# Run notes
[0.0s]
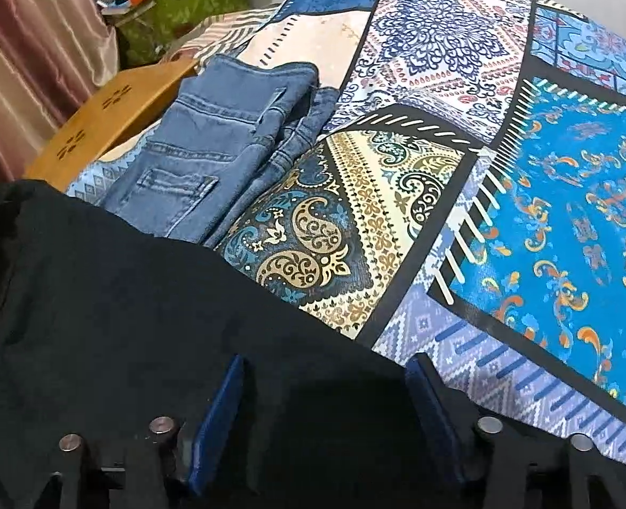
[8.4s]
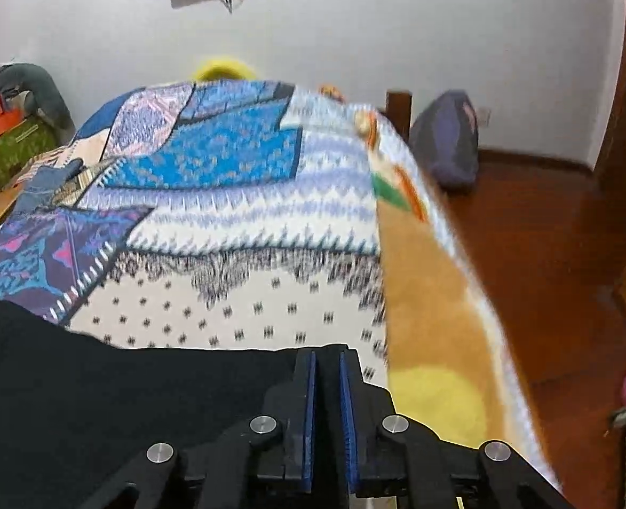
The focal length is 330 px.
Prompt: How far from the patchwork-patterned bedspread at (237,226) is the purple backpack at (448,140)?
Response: 48.6 inches

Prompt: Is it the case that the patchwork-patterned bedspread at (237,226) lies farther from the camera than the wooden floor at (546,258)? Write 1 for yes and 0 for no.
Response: 0

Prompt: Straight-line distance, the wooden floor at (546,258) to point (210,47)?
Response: 65.2 inches

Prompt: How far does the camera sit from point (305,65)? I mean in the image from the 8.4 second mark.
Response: 51.7 inches

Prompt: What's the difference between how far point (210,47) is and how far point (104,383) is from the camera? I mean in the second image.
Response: 42.1 inches

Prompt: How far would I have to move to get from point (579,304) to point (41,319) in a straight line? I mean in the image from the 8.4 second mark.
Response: 51.5 inches

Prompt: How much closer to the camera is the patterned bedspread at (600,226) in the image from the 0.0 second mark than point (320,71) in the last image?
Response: 47.6 inches

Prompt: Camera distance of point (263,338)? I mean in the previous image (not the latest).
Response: 4.6 inches

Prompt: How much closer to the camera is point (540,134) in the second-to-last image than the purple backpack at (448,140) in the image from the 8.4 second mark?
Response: 41.7 inches

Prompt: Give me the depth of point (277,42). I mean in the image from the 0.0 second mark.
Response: 13.1 inches

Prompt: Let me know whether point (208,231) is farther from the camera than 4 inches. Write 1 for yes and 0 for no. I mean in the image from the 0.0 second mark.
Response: 1

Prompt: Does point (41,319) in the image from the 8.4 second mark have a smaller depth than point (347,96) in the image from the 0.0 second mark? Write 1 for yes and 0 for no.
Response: 1

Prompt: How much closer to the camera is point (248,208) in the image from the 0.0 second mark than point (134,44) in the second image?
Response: 37.9 inches

